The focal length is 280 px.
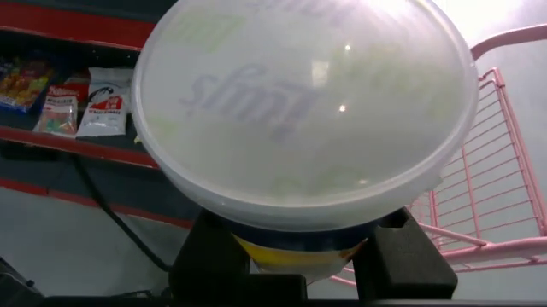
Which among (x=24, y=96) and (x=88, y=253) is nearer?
(x=24, y=96)

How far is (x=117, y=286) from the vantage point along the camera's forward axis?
3.381 feet

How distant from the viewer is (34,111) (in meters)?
0.81

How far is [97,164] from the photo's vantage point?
1.16m

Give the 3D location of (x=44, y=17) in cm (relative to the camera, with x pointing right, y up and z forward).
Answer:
(-32.7, 19.6, 40.2)

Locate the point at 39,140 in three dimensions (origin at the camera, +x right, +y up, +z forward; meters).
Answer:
(-0.657, 0.038, 0.792)

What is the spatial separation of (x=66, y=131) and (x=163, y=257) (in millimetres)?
565

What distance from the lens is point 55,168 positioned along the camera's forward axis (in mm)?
1157

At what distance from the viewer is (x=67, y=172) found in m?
1.15

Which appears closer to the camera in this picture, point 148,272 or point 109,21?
point 109,21

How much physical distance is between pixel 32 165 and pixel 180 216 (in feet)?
2.24

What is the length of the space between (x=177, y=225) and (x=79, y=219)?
1.330ft

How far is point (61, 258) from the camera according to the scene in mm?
1079

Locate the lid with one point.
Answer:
(304,101)

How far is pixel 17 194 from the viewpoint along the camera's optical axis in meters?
1.19

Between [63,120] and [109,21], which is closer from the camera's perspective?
[109,21]

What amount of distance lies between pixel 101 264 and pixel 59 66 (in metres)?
0.72

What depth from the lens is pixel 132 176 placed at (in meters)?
1.14
